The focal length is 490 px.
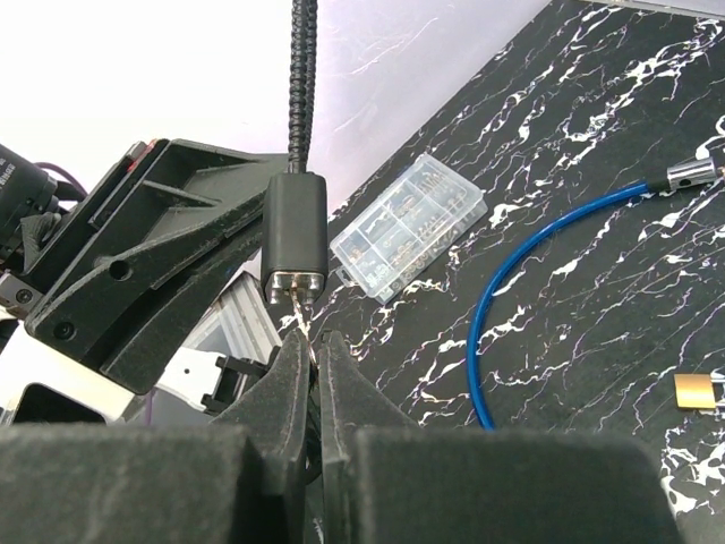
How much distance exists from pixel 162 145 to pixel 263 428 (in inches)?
6.83

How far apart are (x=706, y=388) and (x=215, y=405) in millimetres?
472

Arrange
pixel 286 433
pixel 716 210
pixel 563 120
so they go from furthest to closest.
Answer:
pixel 563 120 > pixel 716 210 > pixel 286 433

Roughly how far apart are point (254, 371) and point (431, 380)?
21.0 cm

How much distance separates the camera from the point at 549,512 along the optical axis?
3.1 cm

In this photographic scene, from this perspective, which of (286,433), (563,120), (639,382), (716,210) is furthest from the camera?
(563,120)

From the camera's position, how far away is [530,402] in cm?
51.8

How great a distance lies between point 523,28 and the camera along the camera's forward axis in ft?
2.730

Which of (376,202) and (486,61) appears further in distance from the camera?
(486,61)

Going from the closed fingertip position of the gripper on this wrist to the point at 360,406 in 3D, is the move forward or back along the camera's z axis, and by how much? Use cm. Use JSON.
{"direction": "back", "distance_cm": 6.1}

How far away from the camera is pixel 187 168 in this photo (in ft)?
0.700

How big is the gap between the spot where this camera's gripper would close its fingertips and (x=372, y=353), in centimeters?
51.7

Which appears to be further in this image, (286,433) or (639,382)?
(639,382)

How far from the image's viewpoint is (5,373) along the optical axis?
192 mm

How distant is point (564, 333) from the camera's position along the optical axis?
1.760 feet

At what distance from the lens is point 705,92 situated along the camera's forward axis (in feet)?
1.958

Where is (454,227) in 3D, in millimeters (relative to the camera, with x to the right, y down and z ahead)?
(121, -59, 667)

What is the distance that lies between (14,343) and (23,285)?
1.13 inches

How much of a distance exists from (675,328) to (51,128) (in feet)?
2.521

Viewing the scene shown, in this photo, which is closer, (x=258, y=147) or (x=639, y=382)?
(x=639, y=382)

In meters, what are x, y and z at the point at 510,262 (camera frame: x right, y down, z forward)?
(0.178, -0.012, 0.611)

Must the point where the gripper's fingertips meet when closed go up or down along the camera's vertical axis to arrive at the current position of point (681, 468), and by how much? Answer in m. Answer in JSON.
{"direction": "down", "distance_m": 0.143}

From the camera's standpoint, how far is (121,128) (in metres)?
0.668

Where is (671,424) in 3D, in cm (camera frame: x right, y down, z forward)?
(26.8, 13.3, 44.6)

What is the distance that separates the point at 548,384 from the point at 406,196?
32.8 cm

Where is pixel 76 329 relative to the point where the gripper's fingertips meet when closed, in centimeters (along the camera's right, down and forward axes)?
(-9.7, 0.2, 3.4)

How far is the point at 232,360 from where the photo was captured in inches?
22.22
